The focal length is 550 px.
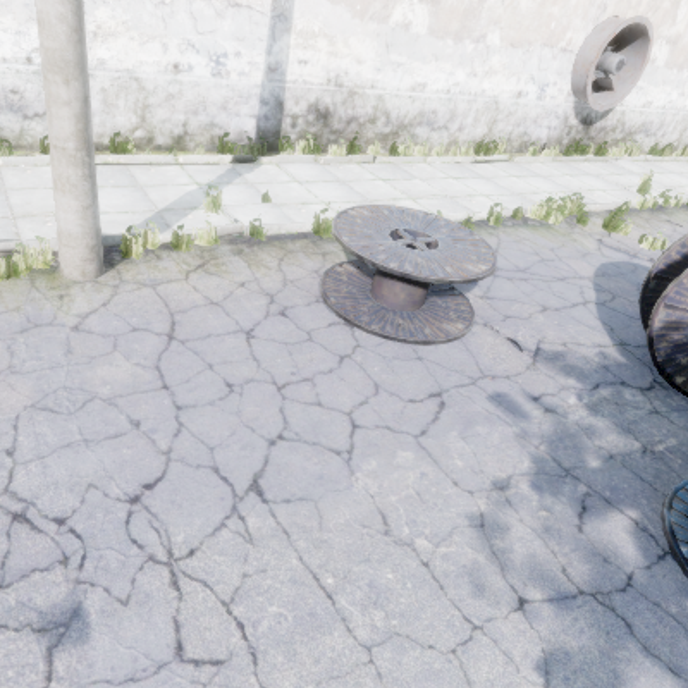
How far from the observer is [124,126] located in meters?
9.90

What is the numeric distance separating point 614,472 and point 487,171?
990cm

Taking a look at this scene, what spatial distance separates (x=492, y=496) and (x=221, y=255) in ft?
15.6

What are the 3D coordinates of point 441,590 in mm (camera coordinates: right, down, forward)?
(688, 1787, 3993)

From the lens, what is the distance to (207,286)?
6.79 meters

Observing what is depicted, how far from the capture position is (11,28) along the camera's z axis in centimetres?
823

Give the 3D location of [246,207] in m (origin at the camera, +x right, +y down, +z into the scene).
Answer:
(-1.61, -2.22, 8.95)

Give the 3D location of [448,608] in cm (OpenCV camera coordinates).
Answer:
(72, 186, 389)

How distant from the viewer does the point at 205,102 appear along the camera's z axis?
10.5m

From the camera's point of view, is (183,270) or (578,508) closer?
(578,508)

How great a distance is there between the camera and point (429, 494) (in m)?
4.73

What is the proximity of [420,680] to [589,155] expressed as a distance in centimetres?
1647

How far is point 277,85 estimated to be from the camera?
36.2 feet

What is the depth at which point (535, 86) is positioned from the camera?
14811 mm

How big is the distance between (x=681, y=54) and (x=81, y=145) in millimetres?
18265

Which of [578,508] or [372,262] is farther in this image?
[372,262]

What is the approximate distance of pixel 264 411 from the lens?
16.9 feet

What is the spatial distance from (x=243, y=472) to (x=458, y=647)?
2.03 metres

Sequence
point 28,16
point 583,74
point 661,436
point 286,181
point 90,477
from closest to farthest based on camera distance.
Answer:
1. point 90,477
2. point 661,436
3. point 28,16
4. point 286,181
5. point 583,74

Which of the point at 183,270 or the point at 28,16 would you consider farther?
the point at 28,16

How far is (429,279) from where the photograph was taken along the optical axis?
616 centimetres

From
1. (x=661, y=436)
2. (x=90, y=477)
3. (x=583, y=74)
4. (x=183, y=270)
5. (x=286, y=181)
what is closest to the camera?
(x=90, y=477)

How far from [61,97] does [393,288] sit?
164 inches
